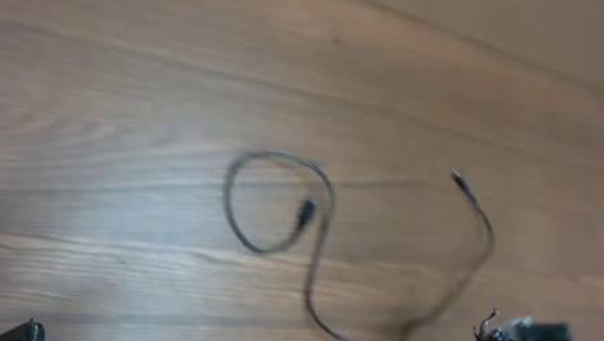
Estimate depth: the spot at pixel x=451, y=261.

0.644 meters

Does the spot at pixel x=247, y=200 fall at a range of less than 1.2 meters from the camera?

yes

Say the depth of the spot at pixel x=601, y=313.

0.793 meters

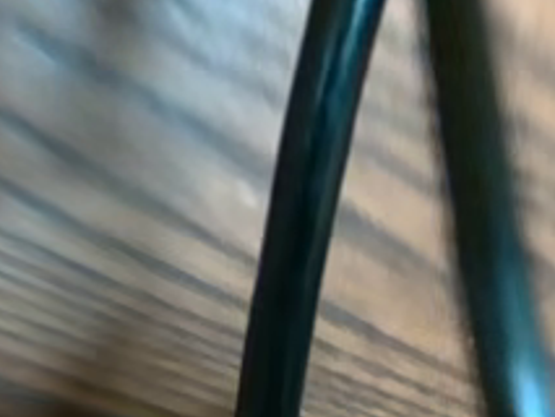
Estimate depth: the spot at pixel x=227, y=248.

0.099 meters

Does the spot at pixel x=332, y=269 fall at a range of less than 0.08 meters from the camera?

no

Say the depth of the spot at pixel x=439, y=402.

0.118 meters

